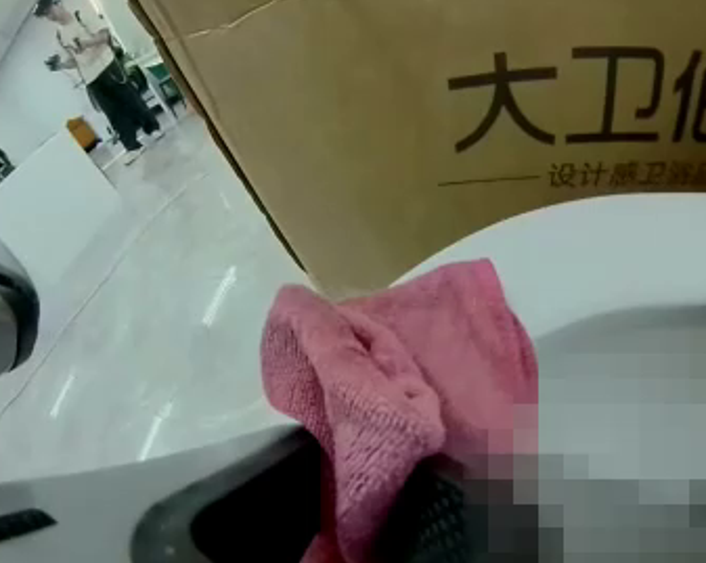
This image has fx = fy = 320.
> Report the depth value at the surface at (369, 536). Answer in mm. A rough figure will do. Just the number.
80
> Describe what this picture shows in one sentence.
A pink cloth is bunched up at the edge of a smooth white surface in front of a brown box with Chinese writing, with a shiny pale floor and a person standing in the background.
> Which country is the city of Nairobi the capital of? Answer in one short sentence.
Nairobi is the capital of Kenya.
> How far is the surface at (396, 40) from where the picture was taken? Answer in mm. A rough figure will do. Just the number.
191
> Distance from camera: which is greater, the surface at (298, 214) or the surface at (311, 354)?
surface at (298, 214)
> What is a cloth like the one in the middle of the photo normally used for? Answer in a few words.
Wiping and cleaning surfaces
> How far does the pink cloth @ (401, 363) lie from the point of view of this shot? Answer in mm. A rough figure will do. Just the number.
101
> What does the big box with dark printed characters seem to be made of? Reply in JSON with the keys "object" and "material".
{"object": "box", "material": "cardboard"}
